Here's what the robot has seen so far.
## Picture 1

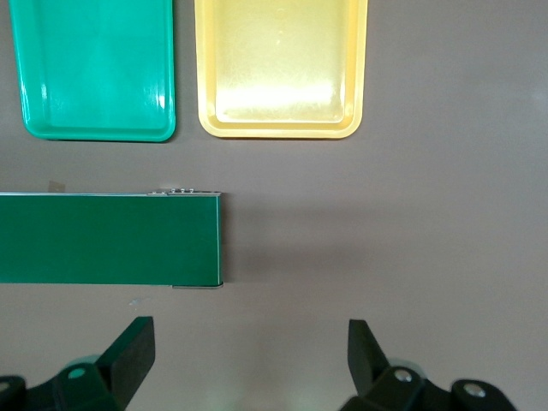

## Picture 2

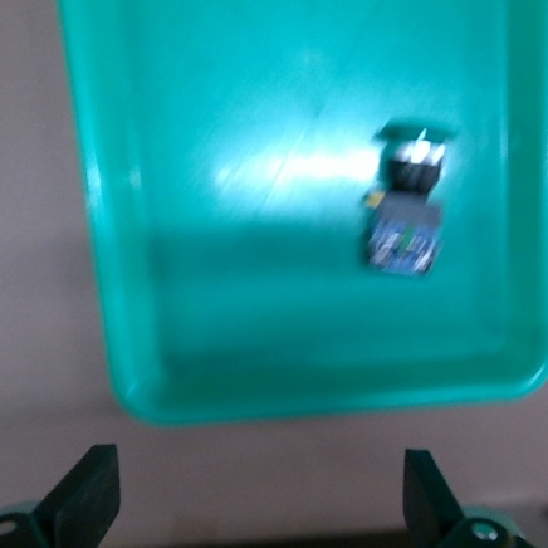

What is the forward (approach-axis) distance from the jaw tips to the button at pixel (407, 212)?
0.099 m
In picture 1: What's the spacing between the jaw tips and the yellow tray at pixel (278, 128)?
0.434 m
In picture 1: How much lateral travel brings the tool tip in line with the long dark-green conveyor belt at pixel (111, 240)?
0.251 m to the left
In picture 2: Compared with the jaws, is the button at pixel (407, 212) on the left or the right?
right
